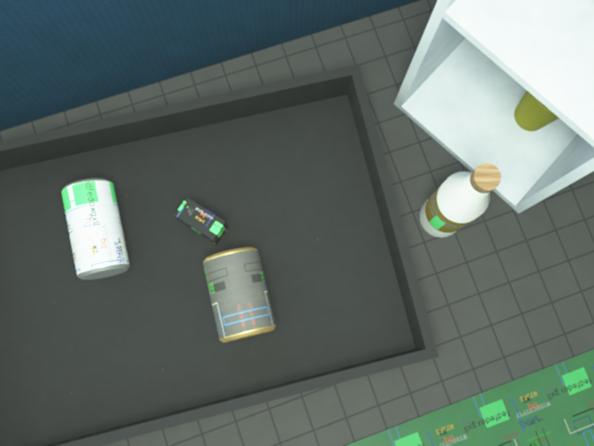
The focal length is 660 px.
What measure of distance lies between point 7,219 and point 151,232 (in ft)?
0.641

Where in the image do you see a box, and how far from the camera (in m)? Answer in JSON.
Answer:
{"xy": [201, 220], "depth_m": 0.879}

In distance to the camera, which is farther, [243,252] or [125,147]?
[125,147]

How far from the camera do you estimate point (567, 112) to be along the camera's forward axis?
2.151 ft

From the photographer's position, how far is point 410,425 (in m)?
1.633

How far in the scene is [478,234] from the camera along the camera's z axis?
3.039ft

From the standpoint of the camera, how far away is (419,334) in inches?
33.24

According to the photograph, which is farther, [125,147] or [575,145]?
[125,147]

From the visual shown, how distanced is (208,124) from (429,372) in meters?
0.462

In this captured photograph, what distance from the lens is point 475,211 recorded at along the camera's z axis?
77.6 centimetres

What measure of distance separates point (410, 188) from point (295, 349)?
279mm

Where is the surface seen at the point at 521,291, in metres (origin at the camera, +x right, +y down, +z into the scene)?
(0.314, 0.096, 0.912)

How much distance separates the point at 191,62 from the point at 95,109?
0.445 meters

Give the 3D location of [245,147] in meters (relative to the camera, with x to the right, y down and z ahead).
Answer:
(-0.073, -0.107, 0.943)

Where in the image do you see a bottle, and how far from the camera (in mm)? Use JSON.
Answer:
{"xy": [459, 200], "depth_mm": 764}

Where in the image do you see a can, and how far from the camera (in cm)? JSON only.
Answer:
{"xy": [95, 228], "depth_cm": 85.5}

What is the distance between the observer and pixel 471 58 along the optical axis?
0.960m

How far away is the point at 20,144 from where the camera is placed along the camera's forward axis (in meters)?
0.867

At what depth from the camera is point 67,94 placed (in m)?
1.319
